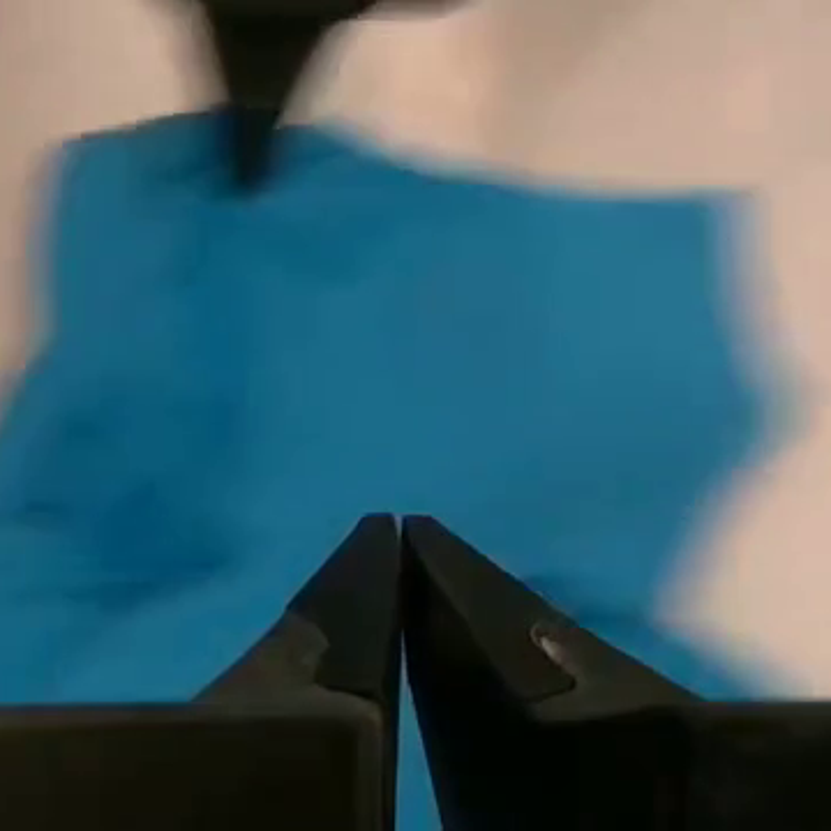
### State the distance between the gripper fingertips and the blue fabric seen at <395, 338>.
It's 163 millimeters.

